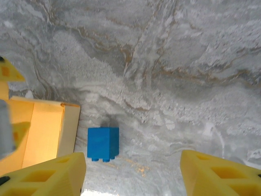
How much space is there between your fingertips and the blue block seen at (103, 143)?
About 0.114 metres straight-line.
